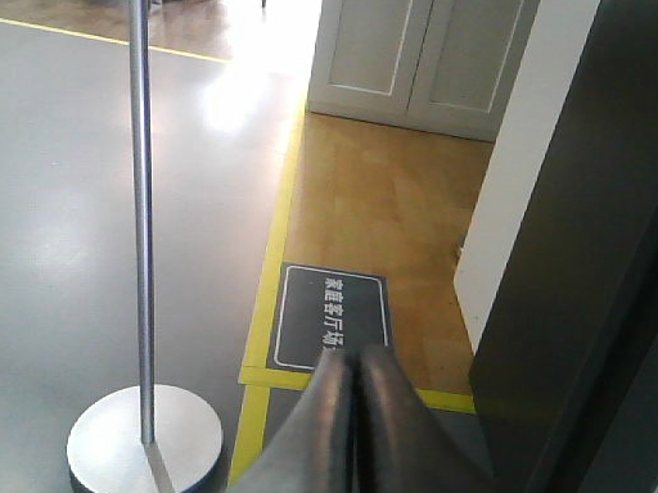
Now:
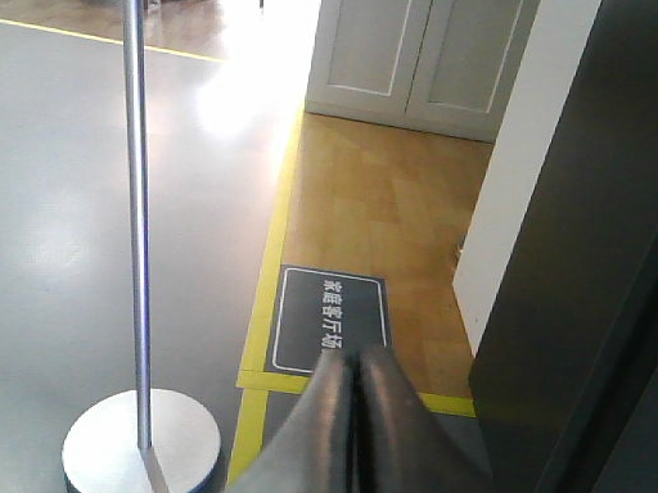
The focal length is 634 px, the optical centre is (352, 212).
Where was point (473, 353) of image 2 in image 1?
[473, 350]
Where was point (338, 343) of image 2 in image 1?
[339, 340]
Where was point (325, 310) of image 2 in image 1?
[327, 307]
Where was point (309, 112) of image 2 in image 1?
[310, 111]
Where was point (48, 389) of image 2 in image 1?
[52, 385]
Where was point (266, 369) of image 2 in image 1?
[268, 365]
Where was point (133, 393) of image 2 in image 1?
[136, 389]
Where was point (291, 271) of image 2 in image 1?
[292, 269]
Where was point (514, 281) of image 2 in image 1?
[514, 279]
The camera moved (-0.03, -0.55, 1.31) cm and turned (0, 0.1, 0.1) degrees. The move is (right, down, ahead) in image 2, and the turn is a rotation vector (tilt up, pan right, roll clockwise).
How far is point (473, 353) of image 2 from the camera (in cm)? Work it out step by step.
Same point in image 1: (473, 350)
Lens distortion: small
Without the rotation = (473, 350) rotated by (0, -0.1, -0.1) degrees = (472, 350)
Parallax in y = 350 - 353 = -3 px, too small to triangulate
Depth by eye ≈ 167.4 cm
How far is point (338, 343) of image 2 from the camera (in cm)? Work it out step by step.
Same point in image 1: (339, 340)
Lens distortion: small
Without the rotation = (339, 340) rotated by (0, -0.1, -0.1) degrees = (338, 340)
Parallax in y = 340 - 343 = -3 px, too small to triangulate
Depth by eye ≈ 163.0 cm
